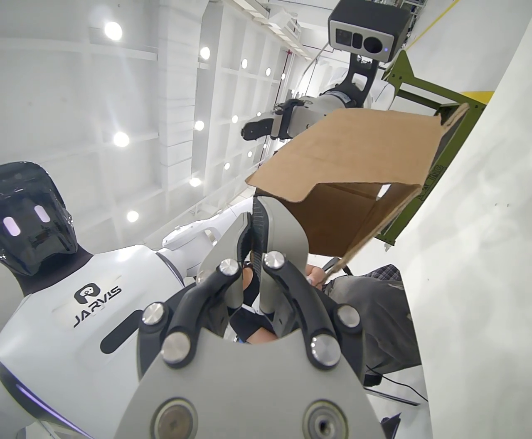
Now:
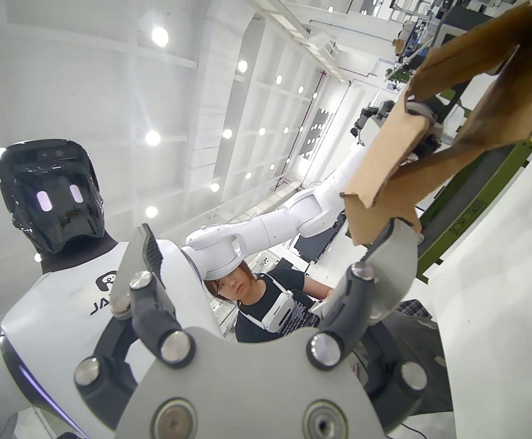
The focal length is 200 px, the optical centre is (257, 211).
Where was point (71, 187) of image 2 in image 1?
[36, 208]
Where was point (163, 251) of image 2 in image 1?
[140, 259]
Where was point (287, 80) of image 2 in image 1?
[253, 62]
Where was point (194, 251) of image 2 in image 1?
[171, 251]
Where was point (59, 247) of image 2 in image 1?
[35, 269]
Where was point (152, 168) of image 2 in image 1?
[125, 171]
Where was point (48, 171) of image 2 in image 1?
[10, 196]
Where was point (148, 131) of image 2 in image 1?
[115, 133]
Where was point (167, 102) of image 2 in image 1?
[130, 99]
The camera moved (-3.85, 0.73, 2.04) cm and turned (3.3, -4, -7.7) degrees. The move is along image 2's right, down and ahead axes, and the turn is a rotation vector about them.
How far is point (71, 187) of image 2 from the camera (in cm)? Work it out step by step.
Match in image 1: (36, 208)
Lens distortion: too large to triangulate
Depth ≈ 36.9 cm
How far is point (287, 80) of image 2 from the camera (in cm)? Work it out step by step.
Match in image 1: (253, 62)
Lens distortion: too large to triangulate
Depth ≈ 526.2 cm
